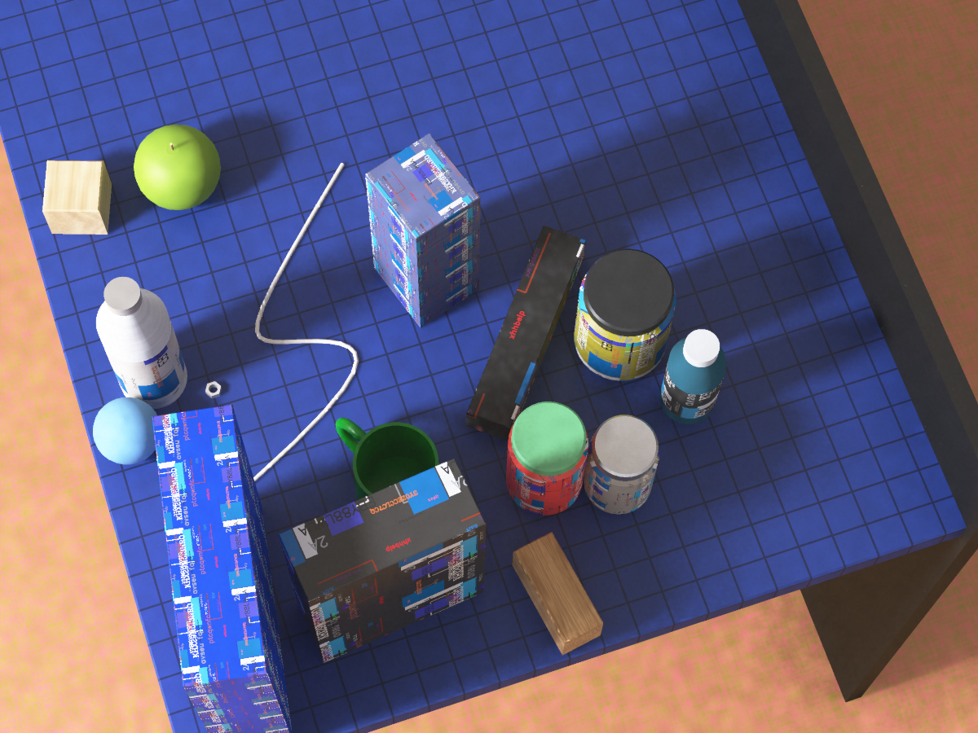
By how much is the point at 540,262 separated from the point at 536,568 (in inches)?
11.45

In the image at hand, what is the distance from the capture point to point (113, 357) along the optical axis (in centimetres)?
184.4

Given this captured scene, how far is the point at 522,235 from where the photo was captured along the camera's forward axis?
201.2cm

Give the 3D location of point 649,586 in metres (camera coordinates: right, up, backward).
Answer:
(0.141, -0.193, -1.891)

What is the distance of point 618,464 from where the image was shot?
1.821 m

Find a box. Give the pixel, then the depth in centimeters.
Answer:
(526, 332), 193.8 centimeters

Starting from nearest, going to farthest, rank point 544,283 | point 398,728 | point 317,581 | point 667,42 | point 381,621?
point 317,581
point 381,621
point 544,283
point 667,42
point 398,728

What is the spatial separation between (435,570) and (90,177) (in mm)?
515

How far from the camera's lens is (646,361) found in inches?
75.70

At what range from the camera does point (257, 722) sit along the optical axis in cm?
173.8

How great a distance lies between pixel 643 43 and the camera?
208.8cm

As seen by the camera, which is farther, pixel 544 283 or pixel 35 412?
pixel 35 412

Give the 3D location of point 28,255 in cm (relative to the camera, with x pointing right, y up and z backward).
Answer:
(-58.5, 14.1, -273.7)

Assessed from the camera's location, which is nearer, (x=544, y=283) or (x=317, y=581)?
(x=317, y=581)

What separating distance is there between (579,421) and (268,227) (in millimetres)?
386

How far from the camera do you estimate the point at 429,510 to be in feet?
5.579

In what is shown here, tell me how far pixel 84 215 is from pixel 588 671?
90.9 cm

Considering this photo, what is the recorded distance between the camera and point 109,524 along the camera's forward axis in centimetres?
260.9
